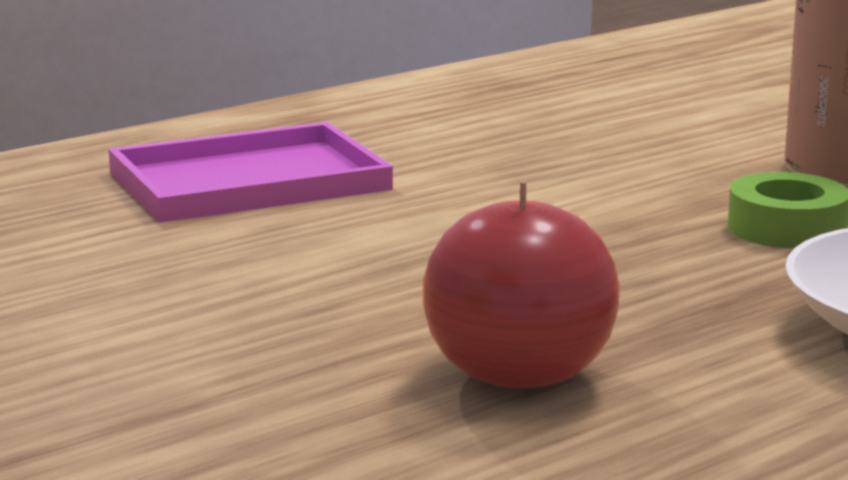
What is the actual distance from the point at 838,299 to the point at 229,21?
0.669 m

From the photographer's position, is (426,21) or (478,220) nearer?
(478,220)

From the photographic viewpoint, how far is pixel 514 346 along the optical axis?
26.03 inches

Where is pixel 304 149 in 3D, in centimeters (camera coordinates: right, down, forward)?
(-6.3, -4.7, 97.1)

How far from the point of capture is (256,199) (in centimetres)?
88.8

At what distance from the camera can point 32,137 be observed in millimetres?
1251

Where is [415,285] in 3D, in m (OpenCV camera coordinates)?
(-0.004, 0.020, 0.795)

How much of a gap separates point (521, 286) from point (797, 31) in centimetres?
32.5

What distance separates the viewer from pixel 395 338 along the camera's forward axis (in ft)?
2.427

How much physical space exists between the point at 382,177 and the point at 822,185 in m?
0.212

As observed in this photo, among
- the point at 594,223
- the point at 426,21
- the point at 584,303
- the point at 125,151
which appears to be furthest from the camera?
the point at 426,21

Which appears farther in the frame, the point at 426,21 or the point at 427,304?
the point at 426,21

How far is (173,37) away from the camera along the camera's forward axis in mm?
1300

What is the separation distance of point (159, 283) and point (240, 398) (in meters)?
0.126

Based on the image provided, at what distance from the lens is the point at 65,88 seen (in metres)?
1.257

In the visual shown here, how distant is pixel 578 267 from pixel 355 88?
45.6cm

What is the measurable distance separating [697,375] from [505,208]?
0.330ft

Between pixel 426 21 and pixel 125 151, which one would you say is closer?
pixel 125 151

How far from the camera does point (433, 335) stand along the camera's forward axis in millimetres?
687

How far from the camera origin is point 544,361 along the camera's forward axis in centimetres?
66.5

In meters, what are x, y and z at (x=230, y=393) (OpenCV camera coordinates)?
(-0.072, 0.057, 0.690)

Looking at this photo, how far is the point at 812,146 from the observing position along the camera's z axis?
0.919 m

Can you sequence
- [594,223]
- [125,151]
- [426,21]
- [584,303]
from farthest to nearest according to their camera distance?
[426,21]
[125,151]
[594,223]
[584,303]
